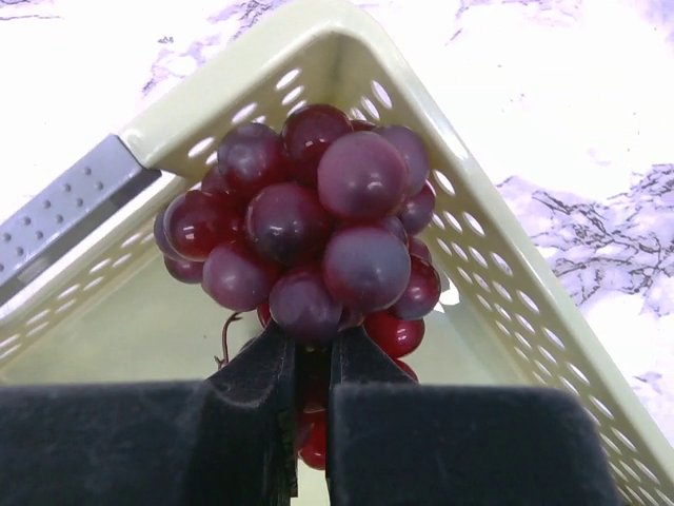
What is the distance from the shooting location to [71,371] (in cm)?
18.6

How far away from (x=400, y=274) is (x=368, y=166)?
2.6 cm

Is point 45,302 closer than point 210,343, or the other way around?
point 45,302

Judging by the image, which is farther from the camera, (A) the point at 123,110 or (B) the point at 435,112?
(A) the point at 123,110

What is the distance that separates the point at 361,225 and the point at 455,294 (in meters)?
0.108

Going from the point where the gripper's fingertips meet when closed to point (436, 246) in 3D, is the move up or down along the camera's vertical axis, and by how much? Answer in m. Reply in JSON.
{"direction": "up", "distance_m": 0.024}

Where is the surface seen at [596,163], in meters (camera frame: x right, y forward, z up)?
(0.120, 0.191, 0.043)

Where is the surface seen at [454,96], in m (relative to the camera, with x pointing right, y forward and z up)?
(0.050, 0.181, 0.070)

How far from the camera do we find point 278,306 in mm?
105

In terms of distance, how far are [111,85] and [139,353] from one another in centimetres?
11.7

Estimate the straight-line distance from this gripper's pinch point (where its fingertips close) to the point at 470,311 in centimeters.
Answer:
8.2

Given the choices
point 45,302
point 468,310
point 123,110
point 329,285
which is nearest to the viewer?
point 329,285

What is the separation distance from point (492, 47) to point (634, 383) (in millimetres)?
181

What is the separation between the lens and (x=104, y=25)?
0.167 m

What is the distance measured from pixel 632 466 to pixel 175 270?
17.7 cm

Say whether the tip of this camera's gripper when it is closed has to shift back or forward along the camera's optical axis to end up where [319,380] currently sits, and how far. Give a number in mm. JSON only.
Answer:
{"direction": "back", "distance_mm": 33}

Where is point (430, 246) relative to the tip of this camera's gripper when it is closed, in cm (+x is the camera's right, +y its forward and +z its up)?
(4.6, 3.5, 2.4)

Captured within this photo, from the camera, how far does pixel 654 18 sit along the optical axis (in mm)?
183

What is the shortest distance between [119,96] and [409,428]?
0.189m

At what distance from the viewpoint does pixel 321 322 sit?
0.103 m

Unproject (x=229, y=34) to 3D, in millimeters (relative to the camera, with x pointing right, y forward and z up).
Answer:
(-46, 171, 92)

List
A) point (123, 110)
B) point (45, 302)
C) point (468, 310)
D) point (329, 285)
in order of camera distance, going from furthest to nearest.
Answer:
point (468, 310) → point (123, 110) → point (45, 302) → point (329, 285)

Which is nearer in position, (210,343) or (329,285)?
(329,285)

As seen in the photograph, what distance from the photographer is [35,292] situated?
0.128 metres

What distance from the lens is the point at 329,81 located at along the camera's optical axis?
12.2 cm

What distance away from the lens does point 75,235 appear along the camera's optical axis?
0.103 meters

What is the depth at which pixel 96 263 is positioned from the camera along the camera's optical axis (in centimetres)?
13.8
